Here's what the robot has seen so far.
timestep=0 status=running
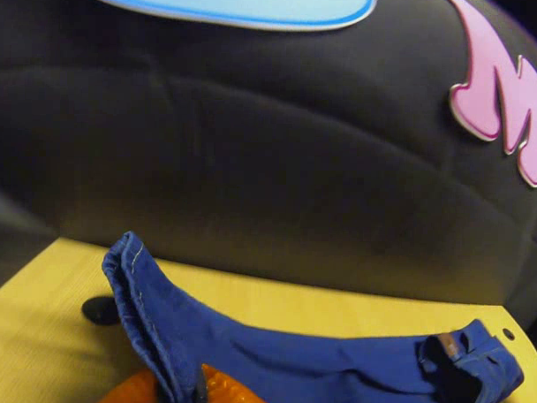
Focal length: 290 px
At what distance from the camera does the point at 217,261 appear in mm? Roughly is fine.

374

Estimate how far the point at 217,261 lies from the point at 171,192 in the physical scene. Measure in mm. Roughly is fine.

138

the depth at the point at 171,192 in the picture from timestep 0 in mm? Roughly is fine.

294

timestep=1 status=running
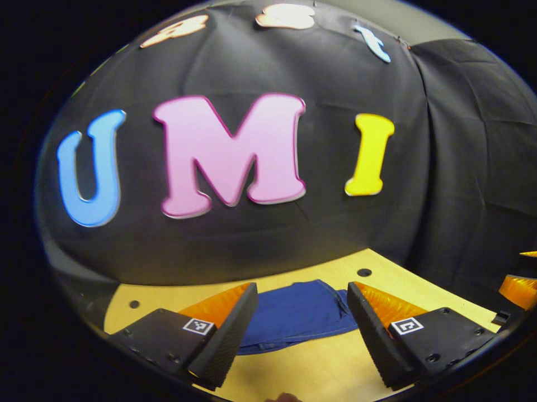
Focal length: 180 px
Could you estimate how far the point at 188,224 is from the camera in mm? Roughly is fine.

413

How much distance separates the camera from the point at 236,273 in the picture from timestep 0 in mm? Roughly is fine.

389

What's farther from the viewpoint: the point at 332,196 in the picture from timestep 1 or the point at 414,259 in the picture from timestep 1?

point at 414,259 in the picture from timestep 1

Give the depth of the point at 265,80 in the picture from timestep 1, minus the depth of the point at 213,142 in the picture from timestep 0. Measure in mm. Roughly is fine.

121

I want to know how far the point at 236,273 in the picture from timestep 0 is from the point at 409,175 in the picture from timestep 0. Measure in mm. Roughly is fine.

277

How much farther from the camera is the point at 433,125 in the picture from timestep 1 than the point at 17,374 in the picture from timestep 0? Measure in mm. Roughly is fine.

330

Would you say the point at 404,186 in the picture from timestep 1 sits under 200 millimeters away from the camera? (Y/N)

N.

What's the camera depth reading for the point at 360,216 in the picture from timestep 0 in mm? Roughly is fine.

338

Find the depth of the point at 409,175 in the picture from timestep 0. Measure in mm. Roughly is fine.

305

